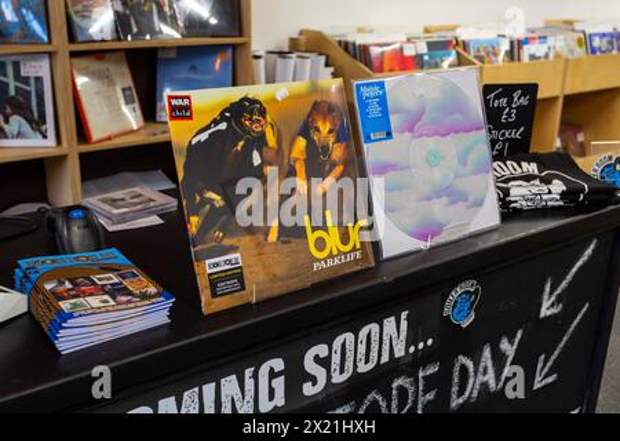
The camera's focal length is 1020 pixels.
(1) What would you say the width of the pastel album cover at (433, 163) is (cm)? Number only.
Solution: 31.8
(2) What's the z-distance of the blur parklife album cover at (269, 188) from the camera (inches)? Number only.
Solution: 66.8
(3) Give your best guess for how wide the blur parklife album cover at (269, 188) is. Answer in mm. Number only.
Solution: 294
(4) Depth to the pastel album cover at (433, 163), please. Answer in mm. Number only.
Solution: 1847
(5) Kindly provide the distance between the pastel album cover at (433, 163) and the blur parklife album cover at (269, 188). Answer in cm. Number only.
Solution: 33.1
